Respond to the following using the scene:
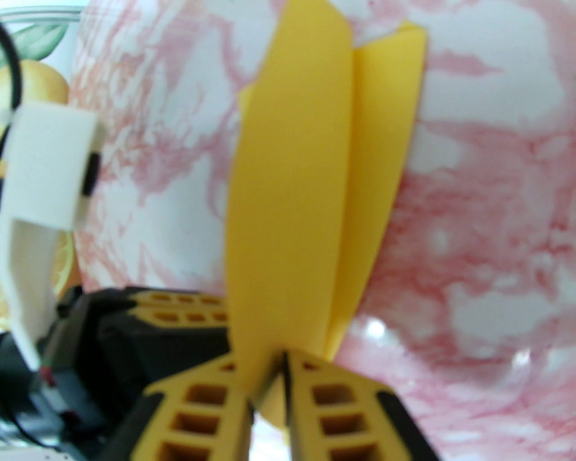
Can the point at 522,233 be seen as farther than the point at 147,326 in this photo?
No

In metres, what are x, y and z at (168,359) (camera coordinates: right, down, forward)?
(-0.034, 0.046, 0.087)

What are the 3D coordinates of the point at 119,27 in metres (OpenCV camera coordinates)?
(-0.157, -0.197, 0.227)

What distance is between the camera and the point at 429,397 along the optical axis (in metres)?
0.087

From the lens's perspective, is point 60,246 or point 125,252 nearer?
point 125,252

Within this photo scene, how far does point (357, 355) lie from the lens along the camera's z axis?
0.108 meters

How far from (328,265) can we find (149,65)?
0.625 feet

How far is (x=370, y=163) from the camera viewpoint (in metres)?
0.092

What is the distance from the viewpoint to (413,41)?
0.074 metres

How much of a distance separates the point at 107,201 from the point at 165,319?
0.227m

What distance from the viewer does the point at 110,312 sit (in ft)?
0.354

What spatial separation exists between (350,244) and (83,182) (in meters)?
0.095

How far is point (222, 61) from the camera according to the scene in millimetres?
133

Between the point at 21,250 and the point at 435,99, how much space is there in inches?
5.69

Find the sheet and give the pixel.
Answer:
(292, 180)

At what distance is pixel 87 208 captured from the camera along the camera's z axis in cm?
9.9

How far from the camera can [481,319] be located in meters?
0.073
